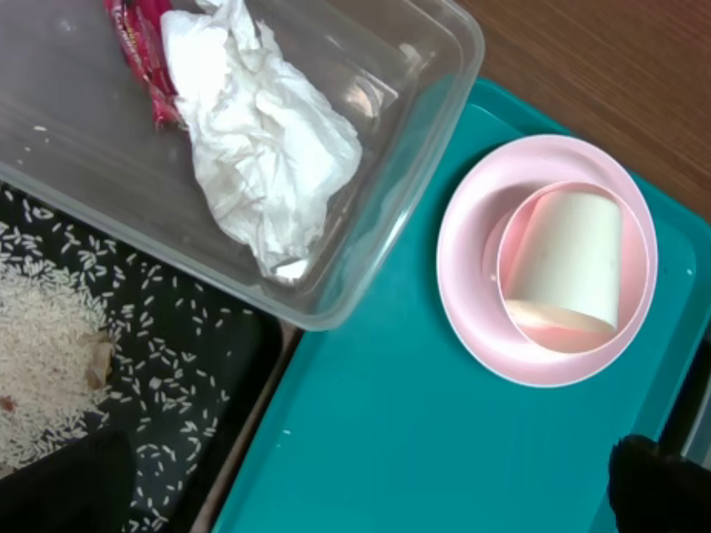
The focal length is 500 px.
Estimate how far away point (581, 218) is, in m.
0.324
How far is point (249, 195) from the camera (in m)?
0.294
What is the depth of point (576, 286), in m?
0.312
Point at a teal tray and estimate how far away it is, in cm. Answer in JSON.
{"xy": [415, 455], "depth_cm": 37.1}
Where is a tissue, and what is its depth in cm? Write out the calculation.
Pixel: (275, 145)
Opposite edges: (161, 28), (324, 222)
Span in the image = √((324 - 161)² + (222 - 28)²) = 253 px
Real span ≈ 14.3 cm
Depth = focal length · real span / span in the image = 500 · 14.3 / 253 = 28.3 cm
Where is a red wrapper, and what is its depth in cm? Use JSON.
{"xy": [146, 52], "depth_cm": 27.6}
